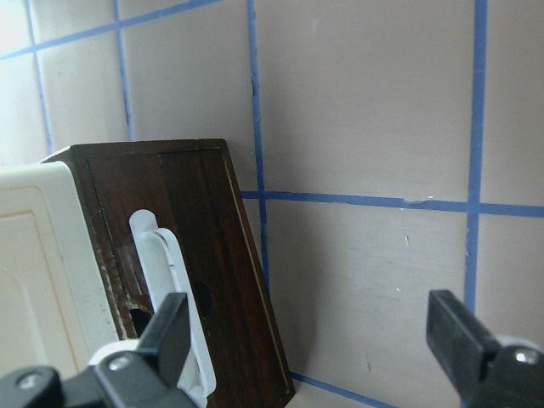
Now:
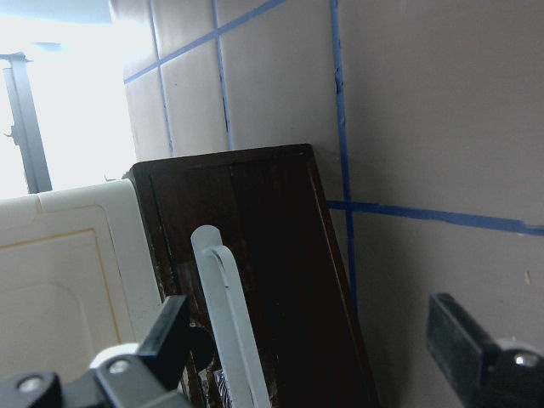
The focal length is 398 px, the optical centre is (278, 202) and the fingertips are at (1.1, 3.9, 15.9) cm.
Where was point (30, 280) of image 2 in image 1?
out of view
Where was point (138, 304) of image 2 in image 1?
[81, 288]
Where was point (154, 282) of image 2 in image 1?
[95, 266]
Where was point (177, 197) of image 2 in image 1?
[114, 182]
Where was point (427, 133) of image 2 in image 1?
[332, 131]
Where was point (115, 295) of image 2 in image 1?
[58, 279]
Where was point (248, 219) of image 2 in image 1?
[178, 205]
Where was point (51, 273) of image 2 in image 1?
out of view
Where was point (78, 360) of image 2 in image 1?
[25, 347]
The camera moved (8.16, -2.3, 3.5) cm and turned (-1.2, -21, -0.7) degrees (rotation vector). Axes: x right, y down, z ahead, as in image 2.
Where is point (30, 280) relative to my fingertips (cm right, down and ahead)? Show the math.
Same point in image 1: out of view, so can't triangulate
Depth by eye: about 29.3 cm
Right of the camera = (x - centre x) * depth / focal length = (30 - 278) * 29.3 / 398 = -18.3 cm
Down from the camera = (y - centre y) * depth / focal length = (280 - 202) * 29.3 / 398 = 5.7 cm
From the fingertips = (right, down, depth) - fingertips = (-18.3, 5.7, 29.3) - (1.1, 3.9, 15.9) = (-19.4, 1.8, 13.4) cm
Would closing now pinch that exact spot? no
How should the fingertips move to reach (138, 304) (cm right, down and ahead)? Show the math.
Same point in image 1: (81, 288)
Lens distortion: small
With the camera's turn undone = (81, 288) rotated by (1.2, 21, 0.7) degrees = (240, 270)
Parallax in x = 240 - 138 = 102 px
Pixels from centre = 240 - 278 = -38 px
Depth = (focal length * move right - pixels from centre * move ahead) / parallax = (398 * 8.16 - (-38) * 3.5) / 102 = (3247.68 - (-133)) / 102 = 3380.68 / 102 = 33.1 cm
Right of the camera = (x - centre x) * depth / focal length = (138 - 278) * 33.1 / 398 = -11.6 cm
Down from the camera = (y - centre y) * depth / focal length = (304 - 202) * 33.1 / 398 = 8.5 cm
From the fingertips = (right, down, depth) - fingertips = (-11.6, 8.5, 33.1) - (1.1, 3.9, 15.9) = (-12.7, 4.6, 17.2) cm
Would closing now pinch that exact spot? no
